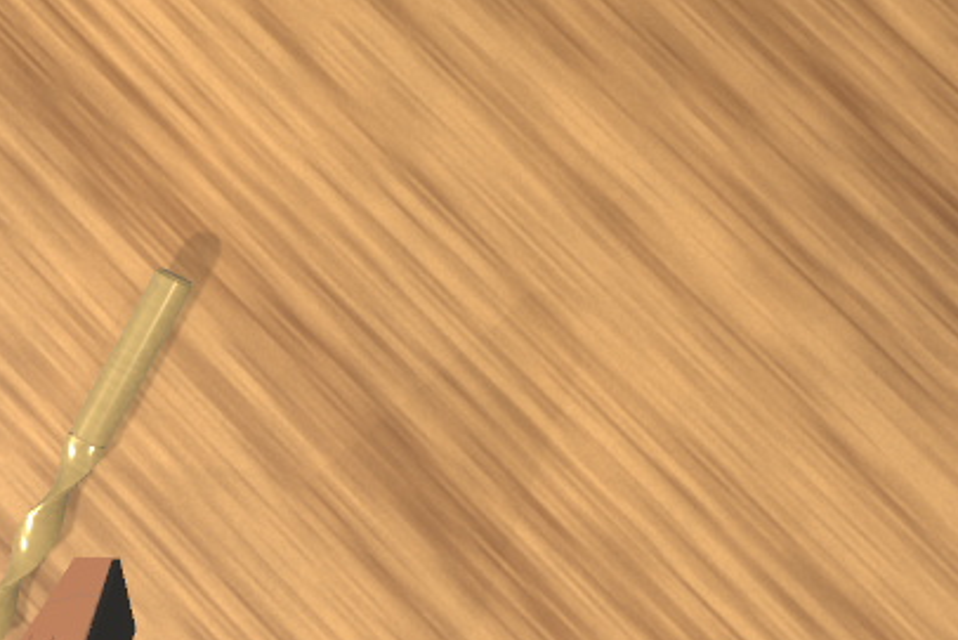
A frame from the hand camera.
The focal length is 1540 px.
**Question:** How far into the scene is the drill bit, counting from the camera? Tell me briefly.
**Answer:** 266 millimeters, roughly.

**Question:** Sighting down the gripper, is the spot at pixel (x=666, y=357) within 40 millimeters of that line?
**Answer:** No

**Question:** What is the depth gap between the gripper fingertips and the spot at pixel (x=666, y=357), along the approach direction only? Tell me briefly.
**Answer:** 98 millimeters ahead.

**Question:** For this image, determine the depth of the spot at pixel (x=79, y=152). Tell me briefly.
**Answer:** Looks like 275 millimeters.

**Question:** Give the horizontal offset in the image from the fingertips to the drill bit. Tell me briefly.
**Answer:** Close to 86 millimeters left.

